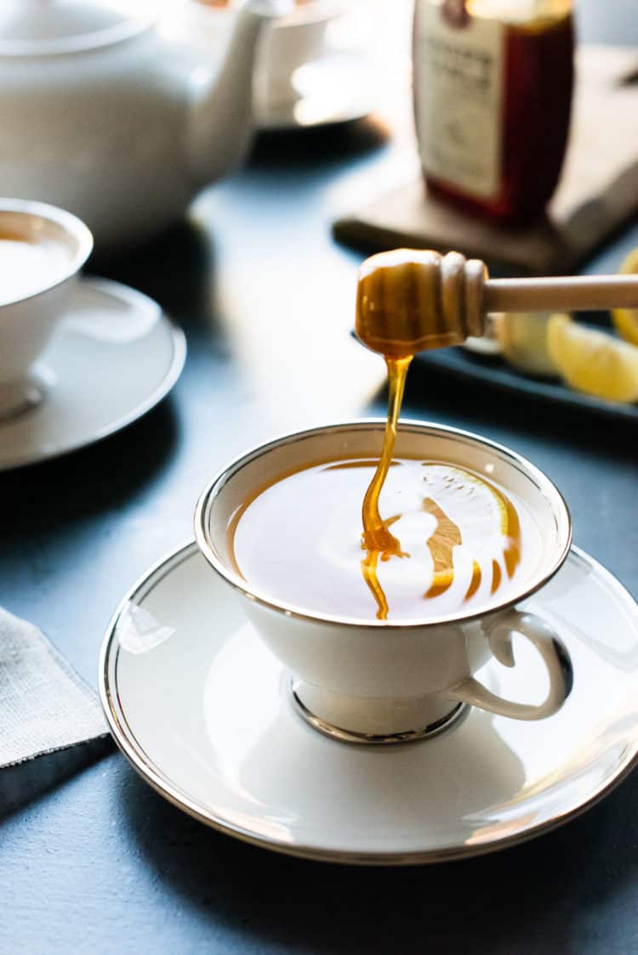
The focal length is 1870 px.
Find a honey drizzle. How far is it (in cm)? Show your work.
Pixel: (370, 508)
Opposite edges: (378, 618), (395, 359)
Size in the image = sqrt((395 - 378)^2 + (618 - 359)^2) = 260 px
Actual size: about 7.5 cm
Distance = focal length * actual size / size in the image = 1870 * 7.5 / 260 = 53.9 cm
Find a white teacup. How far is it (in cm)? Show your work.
Pixel: (410, 651)
Opposite edges: (215, 478), (556, 708)
Size in the image = sqrt((556 - 215)^2 + (708 - 478)^2) = 411 px
Actual size: about 11.0 cm
Distance = focal length * actual size / size in the image = 1870 * 11.0 / 411 = 50.0 cm
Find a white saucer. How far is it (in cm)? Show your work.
Pixel: (324, 93)
Opposite edges: (256, 122), (378, 71)
Size in the image = sqrt((378 - 256)^2 + (122 - 71)^2) = 132 px
Actual size: about 6.6 cm
Distance = focal length * actual size / size in the image = 1870 * 6.6 / 132 = 93.5 cm
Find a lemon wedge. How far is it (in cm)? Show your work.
Pixel: (459, 513)
Opposite edges: (445, 590), (463, 470)
Size in the image = sqrt((463 - 445)^2 + (590 - 470)^2) = 121 px
Actual size: about 3.5 cm
Distance = focal length * actual size / size in the image = 1870 * 3.5 / 121 = 54.1 cm
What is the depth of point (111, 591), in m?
0.588
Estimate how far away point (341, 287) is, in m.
0.782
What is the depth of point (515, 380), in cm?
67.3
